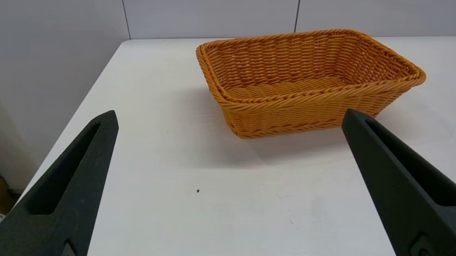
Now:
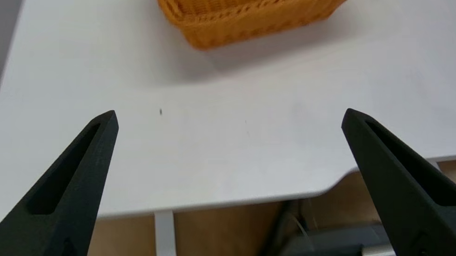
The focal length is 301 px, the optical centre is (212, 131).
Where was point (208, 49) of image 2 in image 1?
[252, 139]
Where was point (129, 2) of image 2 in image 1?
[180, 96]
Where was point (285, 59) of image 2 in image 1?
[331, 153]
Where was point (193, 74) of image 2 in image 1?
[235, 160]
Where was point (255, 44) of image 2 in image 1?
[299, 138]
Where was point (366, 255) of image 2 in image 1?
out of view
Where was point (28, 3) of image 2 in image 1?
[93, 92]
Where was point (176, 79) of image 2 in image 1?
[217, 163]
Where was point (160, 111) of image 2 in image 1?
[197, 191]
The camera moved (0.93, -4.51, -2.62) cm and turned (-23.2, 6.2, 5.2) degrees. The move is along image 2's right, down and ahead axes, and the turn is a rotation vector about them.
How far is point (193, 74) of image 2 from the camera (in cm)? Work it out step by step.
Same point in image 1: (235, 160)
Lens distortion: small
Corrected for the turn = (235, 160) rotated by (23.2, -6.2, -5.2) degrees = (199, 34)
Shift in y = 34 − 74 = -40 px
Pixels from centre = 34 − 131 = -97 px
Depth = (focal length × move down − pixels from centre × move ahead) / shift = (301 × (-4.51) − (-97) × (-2.62)) / (-40) = (-1357.51 − 254.14) / (-40) = -1611.65 / (-40) = 40.3 cm
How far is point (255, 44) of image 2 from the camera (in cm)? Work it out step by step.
Same point in image 1: (299, 138)
Lens distortion: small
Corrected for the turn = (299, 138) rotated by (23.2, -6.2, -5.2) degrees = (264, 5)
Shift in y = 5 − 44 = -39 px
Pixels from centre = 5 − 131 = -126 px
Depth = (focal length × move down − pixels from centre × move ahead) / shift = (301 × (-4.51) − (-126) × (-2.62)) / (-39) = (-1357.51 − 330.12) / (-39) = -1687.63 / (-39) = 43.3 cm
